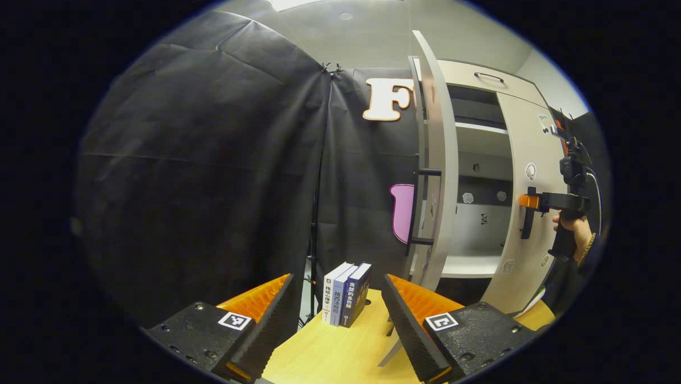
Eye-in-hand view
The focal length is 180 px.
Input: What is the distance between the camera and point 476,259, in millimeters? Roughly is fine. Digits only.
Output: 416
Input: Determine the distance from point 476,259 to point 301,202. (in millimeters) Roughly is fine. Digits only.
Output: 670
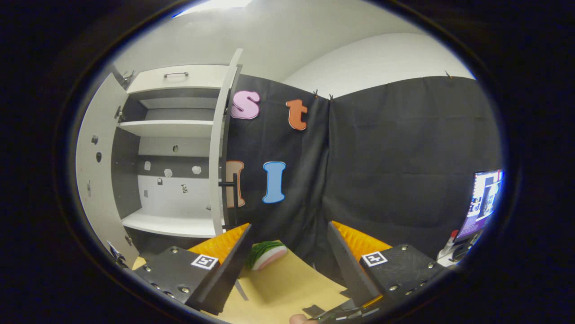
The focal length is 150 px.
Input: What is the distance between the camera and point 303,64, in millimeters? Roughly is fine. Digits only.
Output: 1813
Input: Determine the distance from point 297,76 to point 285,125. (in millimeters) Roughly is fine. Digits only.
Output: 1691
